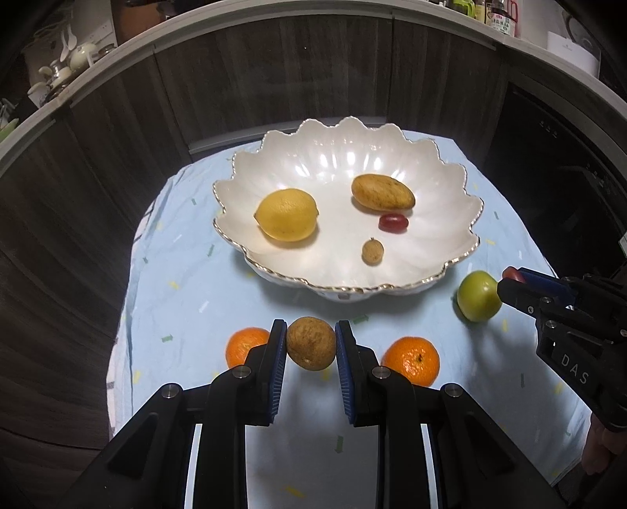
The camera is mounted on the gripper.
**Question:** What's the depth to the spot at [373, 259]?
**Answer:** About 227 mm

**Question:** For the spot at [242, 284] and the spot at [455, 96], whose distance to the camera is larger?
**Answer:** The spot at [455, 96]

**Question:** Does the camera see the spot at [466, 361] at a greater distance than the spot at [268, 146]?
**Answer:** No

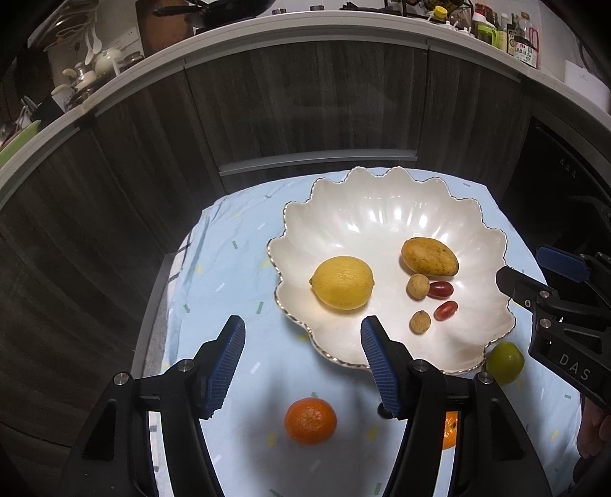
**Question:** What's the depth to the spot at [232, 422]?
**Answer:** About 185 mm

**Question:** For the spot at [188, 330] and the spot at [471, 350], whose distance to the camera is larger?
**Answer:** The spot at [188, 330]

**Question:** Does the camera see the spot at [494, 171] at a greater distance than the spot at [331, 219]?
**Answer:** Yes

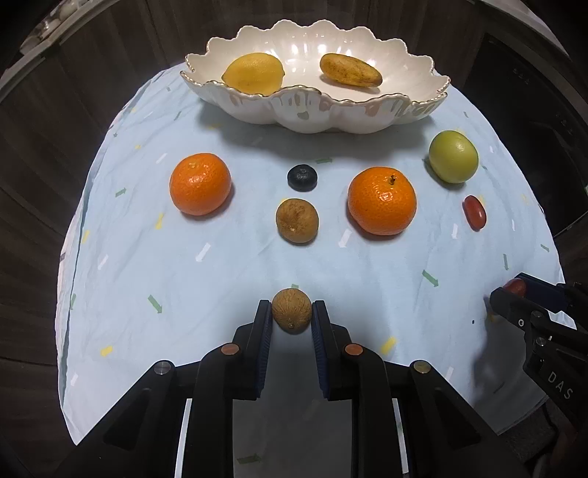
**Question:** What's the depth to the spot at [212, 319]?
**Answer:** About 127 mm

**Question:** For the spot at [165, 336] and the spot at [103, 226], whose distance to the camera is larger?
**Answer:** The spot at [103, 226]

